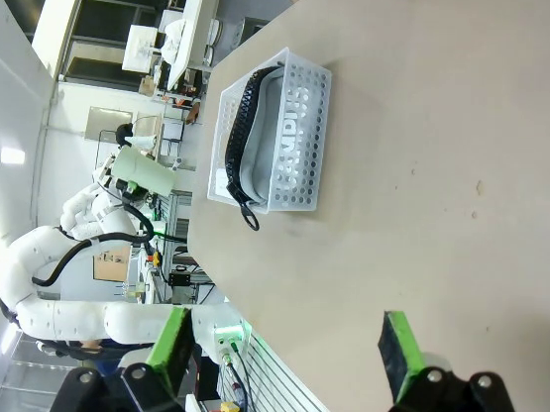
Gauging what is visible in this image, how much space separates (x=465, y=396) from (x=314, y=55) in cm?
51.1

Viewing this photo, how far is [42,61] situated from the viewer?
148.34 inches

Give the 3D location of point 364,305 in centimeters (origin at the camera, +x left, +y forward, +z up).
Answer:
(-9.5, 36.3, -10.5)

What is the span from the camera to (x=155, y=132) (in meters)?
2.261

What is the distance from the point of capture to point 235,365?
0.965m

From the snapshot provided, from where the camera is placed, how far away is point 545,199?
199 mm

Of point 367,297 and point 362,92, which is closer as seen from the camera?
point 367,297

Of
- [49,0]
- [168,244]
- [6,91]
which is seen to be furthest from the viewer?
[49,0]

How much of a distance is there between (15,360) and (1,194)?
2.077 meters

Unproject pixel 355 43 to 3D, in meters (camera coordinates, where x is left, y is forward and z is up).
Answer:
(-0.104, 0.420, 0.209)

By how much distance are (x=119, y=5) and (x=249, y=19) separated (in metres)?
3.711

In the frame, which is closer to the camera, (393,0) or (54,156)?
(393,0)

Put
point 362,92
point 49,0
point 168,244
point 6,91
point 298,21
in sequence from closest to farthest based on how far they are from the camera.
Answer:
point 362,92 → point 298,21 → point 168,244 → point 6,91 → point 49,0

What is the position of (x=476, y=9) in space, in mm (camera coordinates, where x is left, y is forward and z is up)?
(-181, 252, 176)

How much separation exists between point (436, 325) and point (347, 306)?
12.7 centimetres

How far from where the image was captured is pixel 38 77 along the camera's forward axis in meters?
3.785

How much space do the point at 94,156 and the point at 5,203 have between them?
75.28 inches

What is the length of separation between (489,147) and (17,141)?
4626 mm

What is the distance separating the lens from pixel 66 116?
15.508 feet

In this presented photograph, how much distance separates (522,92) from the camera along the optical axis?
0.217 metres

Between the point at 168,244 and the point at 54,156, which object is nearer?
the point at 168,244

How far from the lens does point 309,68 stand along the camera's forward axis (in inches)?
17.51

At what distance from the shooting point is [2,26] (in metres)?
2.293
